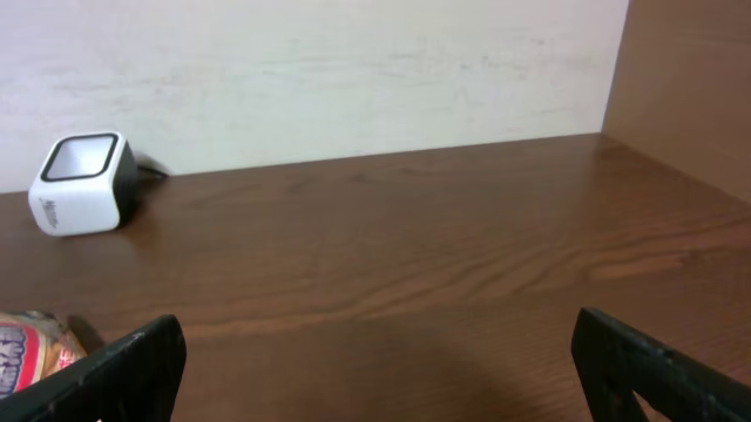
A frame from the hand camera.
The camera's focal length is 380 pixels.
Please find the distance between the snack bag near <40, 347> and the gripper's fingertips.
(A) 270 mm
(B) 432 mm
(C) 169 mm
A
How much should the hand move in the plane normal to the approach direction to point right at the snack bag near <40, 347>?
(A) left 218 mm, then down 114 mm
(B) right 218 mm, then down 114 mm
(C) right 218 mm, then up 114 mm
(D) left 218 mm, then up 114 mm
A
